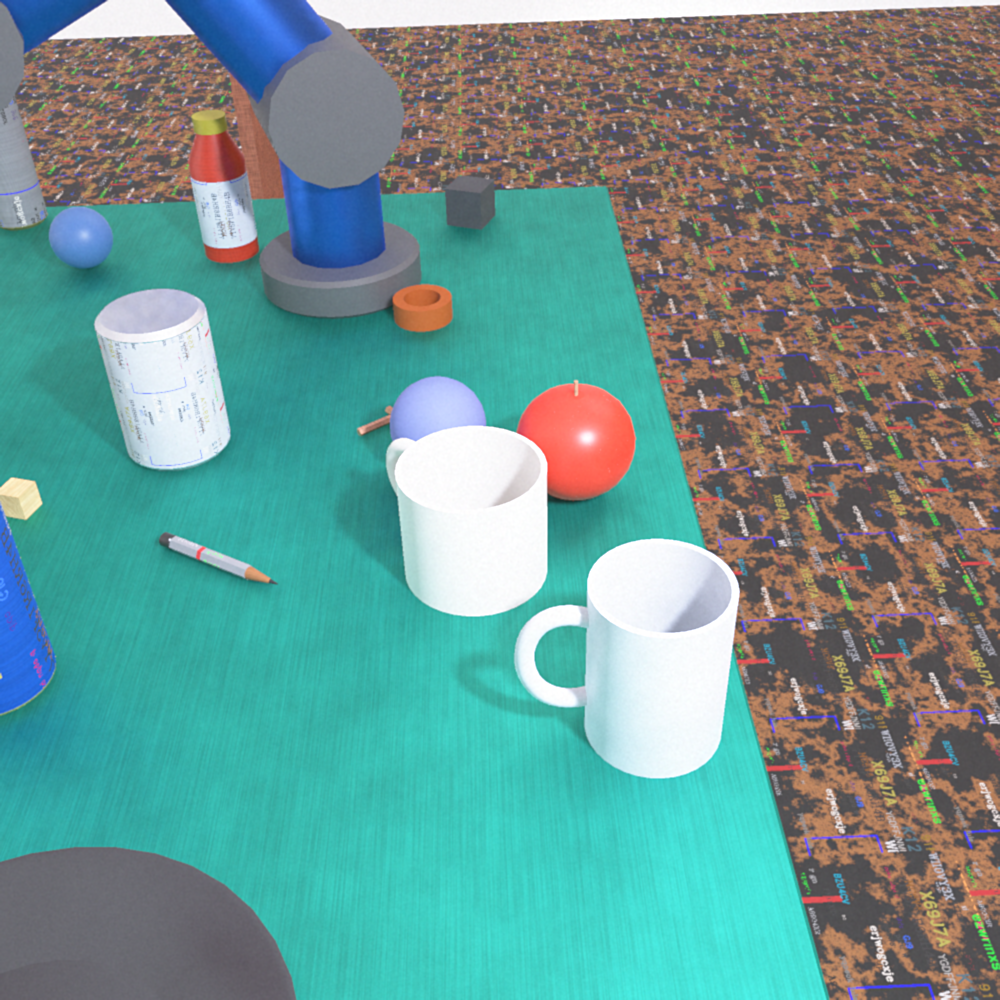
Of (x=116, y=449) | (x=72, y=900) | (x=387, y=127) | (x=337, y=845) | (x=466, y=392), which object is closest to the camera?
(x=72, y=900)

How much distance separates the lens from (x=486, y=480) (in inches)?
29.09

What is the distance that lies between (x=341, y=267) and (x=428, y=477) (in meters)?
0.350

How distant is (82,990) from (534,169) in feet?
11.025

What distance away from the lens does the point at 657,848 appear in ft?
1.826

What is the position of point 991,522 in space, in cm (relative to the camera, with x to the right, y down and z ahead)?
(90.5, 4.1, 212.7)

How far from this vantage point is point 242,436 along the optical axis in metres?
0.858

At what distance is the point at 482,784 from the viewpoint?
591 mm

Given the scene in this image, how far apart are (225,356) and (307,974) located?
57.3cm

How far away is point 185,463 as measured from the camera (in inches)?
32.23

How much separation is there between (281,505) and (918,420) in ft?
6.306

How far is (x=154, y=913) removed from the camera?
52.1cm

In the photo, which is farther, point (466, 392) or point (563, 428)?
point (466, 392)

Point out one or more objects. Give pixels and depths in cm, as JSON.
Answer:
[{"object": "mug", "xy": [642, 673], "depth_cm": 54.9}, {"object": "cube", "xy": [470, 202], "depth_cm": 113.6}]

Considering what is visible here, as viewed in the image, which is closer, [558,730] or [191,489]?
[558,730]

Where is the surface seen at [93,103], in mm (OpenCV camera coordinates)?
(-1500, -1463, 4262)

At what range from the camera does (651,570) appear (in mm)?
599

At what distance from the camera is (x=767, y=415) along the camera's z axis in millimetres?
2438
